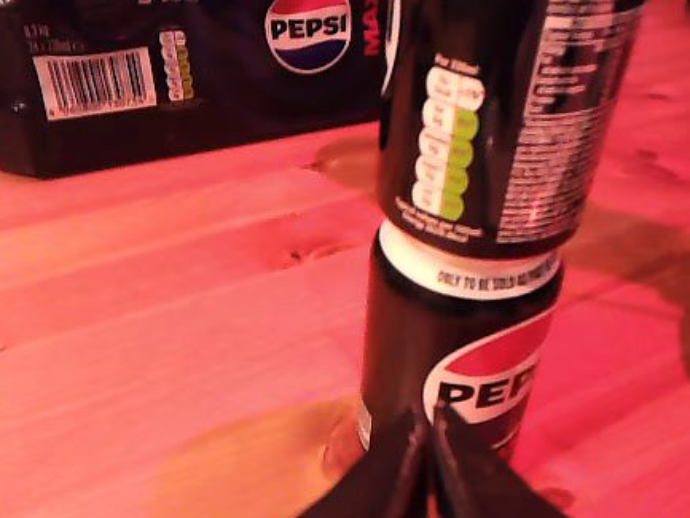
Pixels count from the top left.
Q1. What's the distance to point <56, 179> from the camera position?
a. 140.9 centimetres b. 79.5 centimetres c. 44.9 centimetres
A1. c. 44.9 centimetres

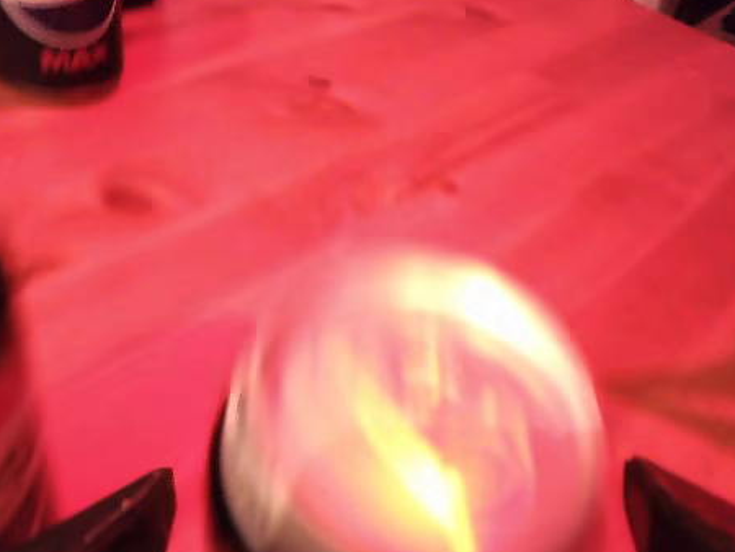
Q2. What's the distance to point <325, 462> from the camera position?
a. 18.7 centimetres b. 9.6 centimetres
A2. b. 9.6 centimetres

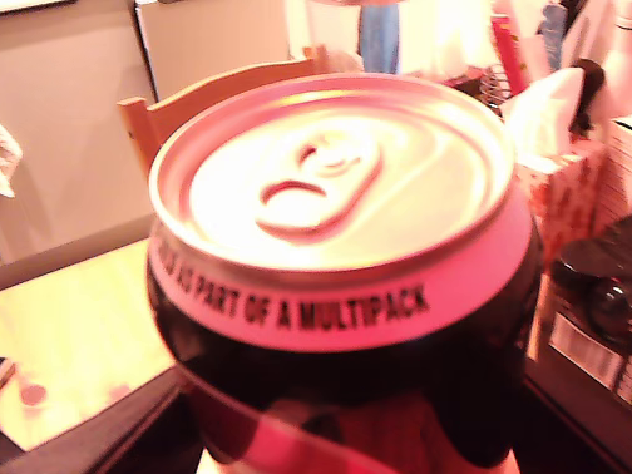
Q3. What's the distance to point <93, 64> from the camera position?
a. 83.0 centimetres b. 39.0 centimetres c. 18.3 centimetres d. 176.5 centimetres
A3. d. 176.5 centimetres

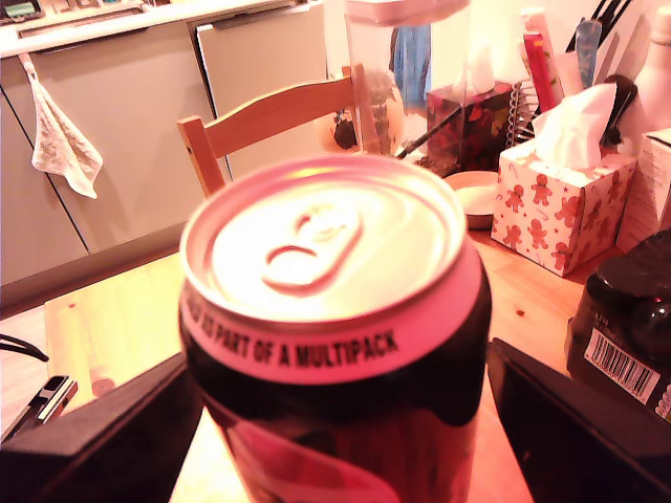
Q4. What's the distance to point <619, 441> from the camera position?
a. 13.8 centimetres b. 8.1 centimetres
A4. b. 8.1 centimetres

